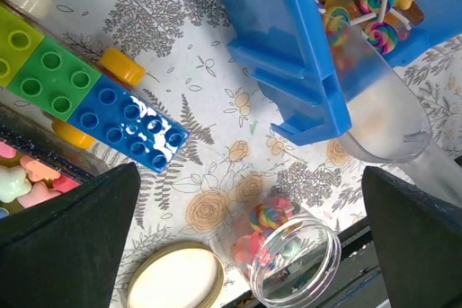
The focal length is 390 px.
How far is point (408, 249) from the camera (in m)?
0.105
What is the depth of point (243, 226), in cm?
33.1
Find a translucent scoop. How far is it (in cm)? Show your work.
Location: (386, 139)
Opposite edges: (361, 160), (425, 113)
Apparent span = √((425 - 361)² + (160 - 113)²) = 79 px
Real span ≈ 5.0 cm
Distance = focal length · real span / apparent span = 390 · 5.0 / 79 = 24.7 cm
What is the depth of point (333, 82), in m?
0.199
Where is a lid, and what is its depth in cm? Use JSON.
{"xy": [178, 279], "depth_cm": 33.2}
